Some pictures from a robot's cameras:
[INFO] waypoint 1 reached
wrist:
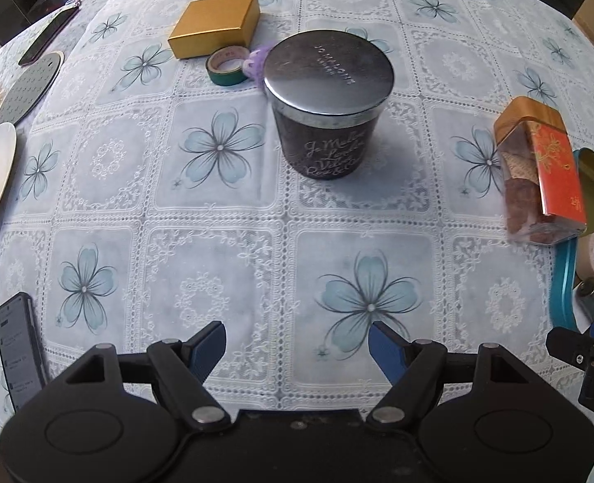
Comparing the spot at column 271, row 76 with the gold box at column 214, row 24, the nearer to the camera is the spot at column 271, row 76.
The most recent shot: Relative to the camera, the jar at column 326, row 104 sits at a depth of 156 millimeters.
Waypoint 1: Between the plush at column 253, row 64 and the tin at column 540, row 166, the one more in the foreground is the tin.
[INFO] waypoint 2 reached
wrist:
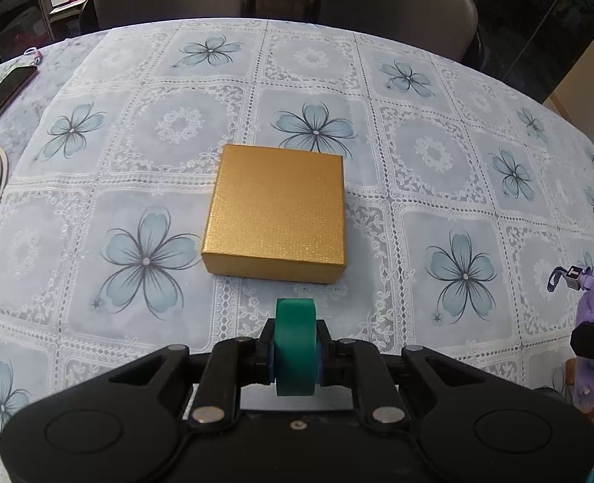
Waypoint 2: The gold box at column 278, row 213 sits 184 millimeters from the camera.
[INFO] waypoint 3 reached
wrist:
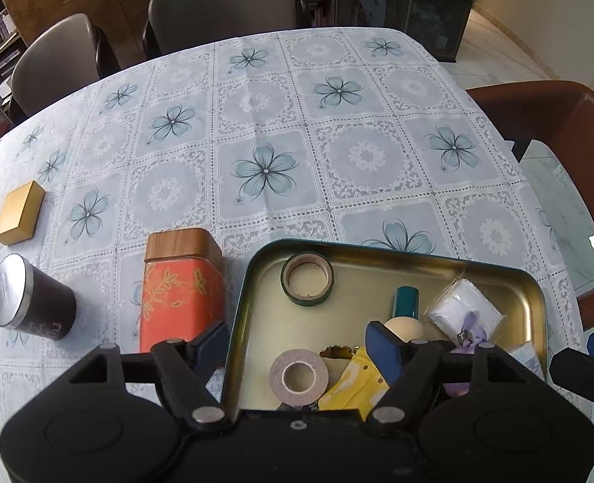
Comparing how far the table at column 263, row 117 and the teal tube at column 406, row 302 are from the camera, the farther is the table.
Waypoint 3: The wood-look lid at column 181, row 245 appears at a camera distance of 245 millimeters.
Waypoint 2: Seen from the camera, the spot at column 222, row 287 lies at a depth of 196 millimeters.
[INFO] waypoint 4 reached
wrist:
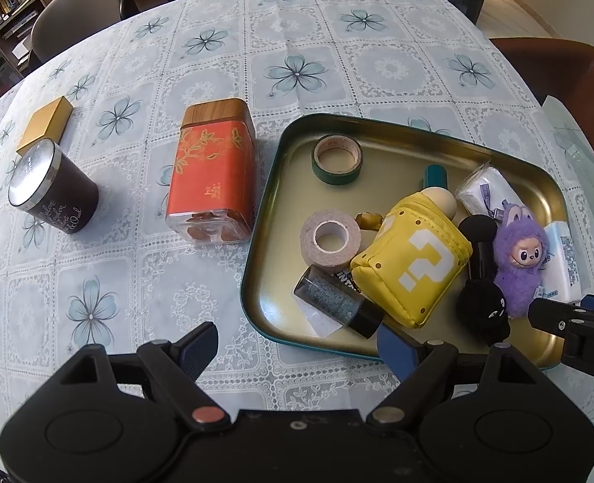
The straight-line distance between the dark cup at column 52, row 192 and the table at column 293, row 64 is 316 millimeters.
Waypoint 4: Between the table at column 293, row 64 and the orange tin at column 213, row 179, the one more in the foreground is the orange tin.
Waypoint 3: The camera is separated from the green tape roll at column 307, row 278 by 288 millimeters.
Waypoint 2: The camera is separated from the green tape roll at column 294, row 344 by 116 millimeters.
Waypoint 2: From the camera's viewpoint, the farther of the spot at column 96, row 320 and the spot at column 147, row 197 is the spot at column 147, row 197.
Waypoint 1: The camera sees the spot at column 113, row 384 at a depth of 66 millimeters.
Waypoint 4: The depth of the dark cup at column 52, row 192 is 228 millimeters.
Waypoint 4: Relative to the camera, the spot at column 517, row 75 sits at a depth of 335 millimeters.
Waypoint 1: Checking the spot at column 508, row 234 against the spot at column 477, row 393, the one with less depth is the spot at column 477, row 393.
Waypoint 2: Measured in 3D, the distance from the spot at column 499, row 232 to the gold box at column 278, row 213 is 221 millimeters.
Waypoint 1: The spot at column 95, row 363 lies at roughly 78 millimeters from the camera.
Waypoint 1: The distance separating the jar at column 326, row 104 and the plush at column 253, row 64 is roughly 136 millimeters.
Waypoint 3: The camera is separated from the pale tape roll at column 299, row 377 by 237 millimeters.
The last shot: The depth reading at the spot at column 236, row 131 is 240 millimeters.
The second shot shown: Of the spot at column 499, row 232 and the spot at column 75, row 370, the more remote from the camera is the spot at column 499, row 232.
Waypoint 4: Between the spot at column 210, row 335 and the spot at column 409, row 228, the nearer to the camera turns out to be the spot at column 210, row 335.
